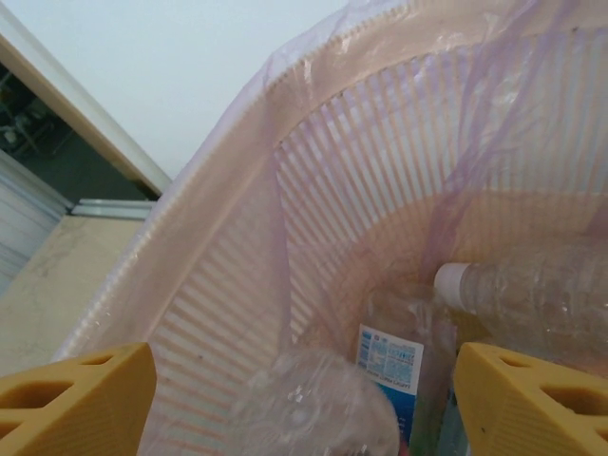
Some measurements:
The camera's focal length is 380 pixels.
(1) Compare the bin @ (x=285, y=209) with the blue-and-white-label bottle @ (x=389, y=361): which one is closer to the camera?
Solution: The bin
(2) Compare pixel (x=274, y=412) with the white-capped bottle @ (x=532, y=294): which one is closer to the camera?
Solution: Pixel (x=274, y=412)
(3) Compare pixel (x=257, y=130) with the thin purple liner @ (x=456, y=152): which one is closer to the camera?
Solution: Pixel (x=257, y=130)
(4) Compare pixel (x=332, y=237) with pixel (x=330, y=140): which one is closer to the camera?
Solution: Pixel (x=330, y=140)
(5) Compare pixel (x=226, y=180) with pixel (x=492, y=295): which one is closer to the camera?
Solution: Pixel (x=226, y=180)
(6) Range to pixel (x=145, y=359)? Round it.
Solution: 9 cm
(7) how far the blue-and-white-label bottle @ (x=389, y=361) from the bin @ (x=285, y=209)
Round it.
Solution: 11 cm
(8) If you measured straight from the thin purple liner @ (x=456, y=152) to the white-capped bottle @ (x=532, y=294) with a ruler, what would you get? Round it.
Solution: 9 cm
